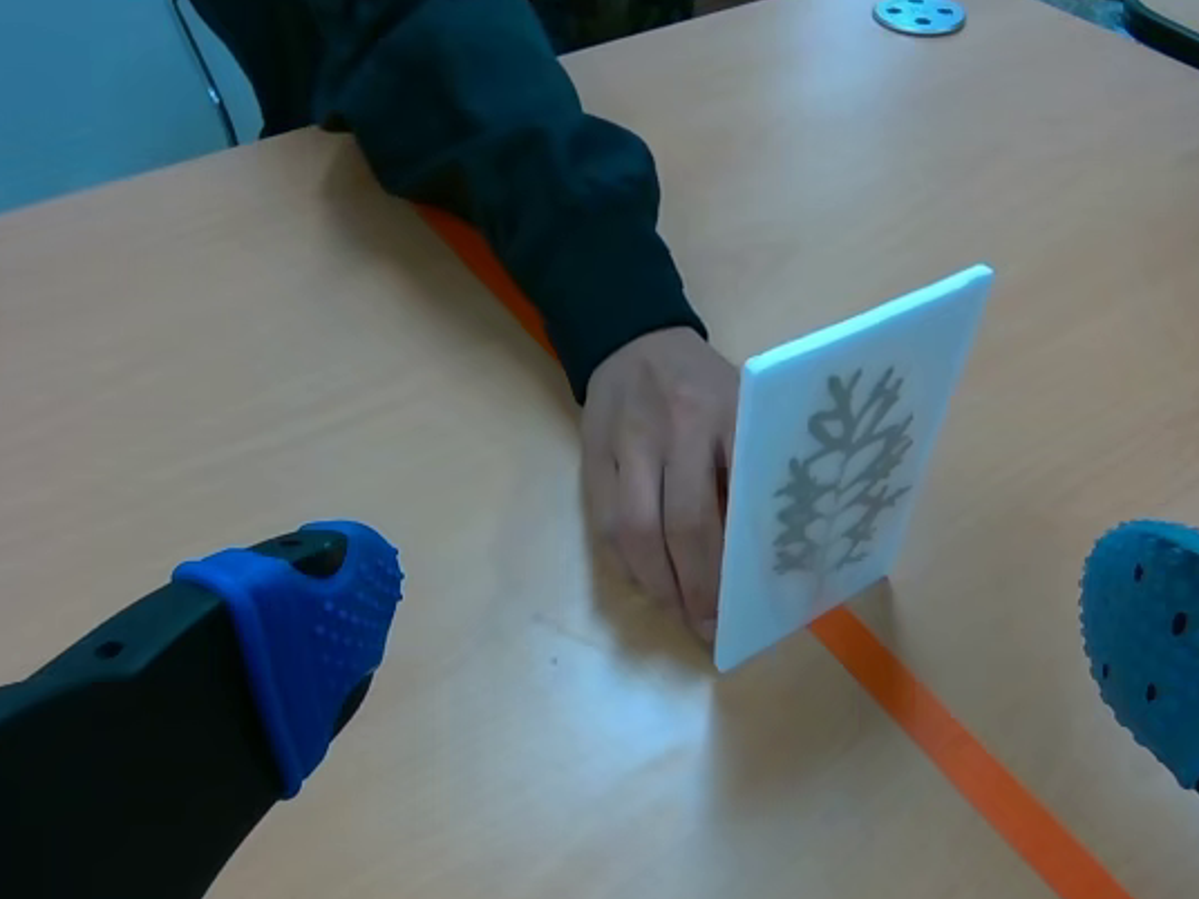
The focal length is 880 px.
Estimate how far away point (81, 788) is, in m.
0.069
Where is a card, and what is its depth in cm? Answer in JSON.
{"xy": [848, 466], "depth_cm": 28.6}
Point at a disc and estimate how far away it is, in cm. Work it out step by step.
Location: (918, 10)
Endpoints: (873, 14), (965, 14)
Span in pixels = 965 - 873 = 92 px
Actual span ≈ 7.8 cm
Depth = focal length · actual span / span in pixels = 880 · 7.8 / 92 = 74.6 cm
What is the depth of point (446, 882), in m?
0.286
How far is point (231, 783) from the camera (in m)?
0.087
